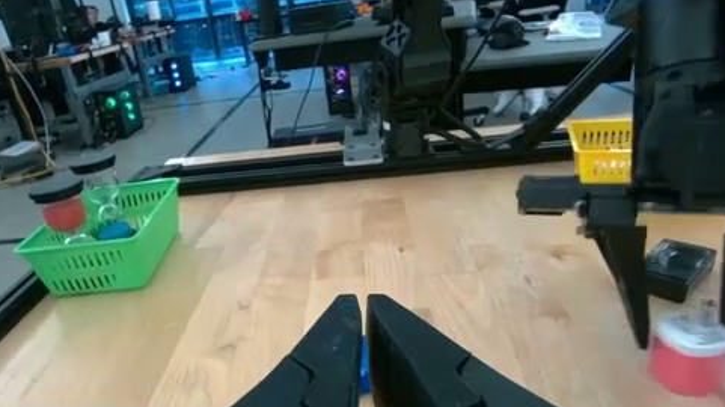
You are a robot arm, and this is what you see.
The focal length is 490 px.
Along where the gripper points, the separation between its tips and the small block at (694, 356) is 11.8 cm.
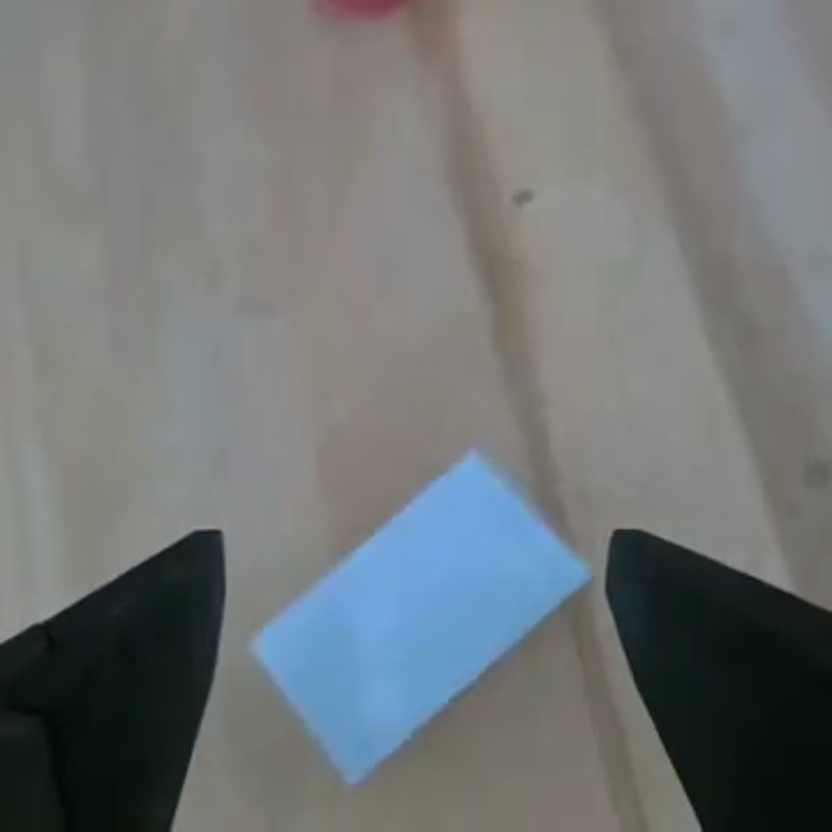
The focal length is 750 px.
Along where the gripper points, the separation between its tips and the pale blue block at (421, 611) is 2.9 cm.
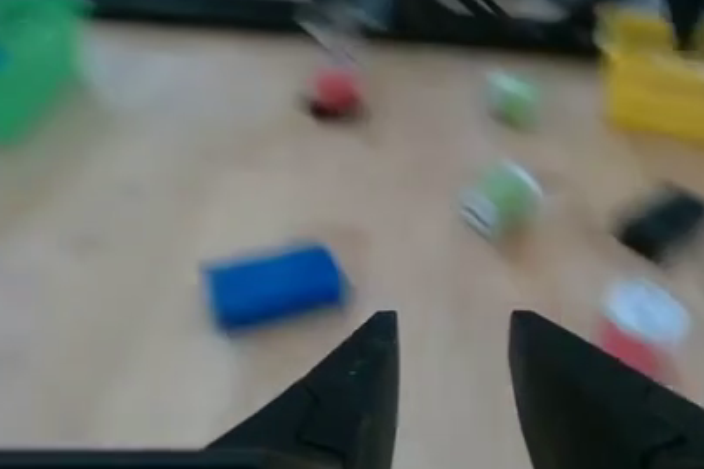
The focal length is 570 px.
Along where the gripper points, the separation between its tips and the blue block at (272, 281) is 14.7 cm.
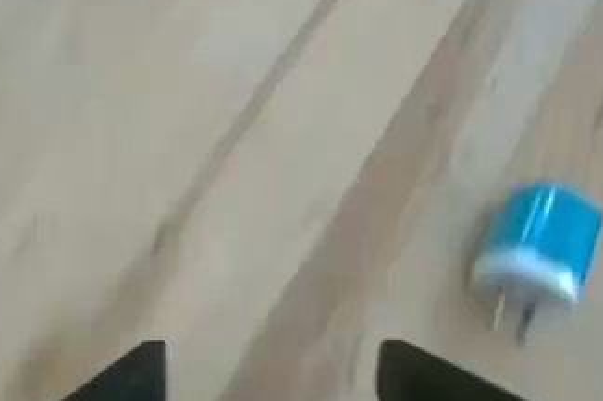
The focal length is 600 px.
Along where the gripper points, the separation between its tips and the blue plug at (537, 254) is 8.0 cm.
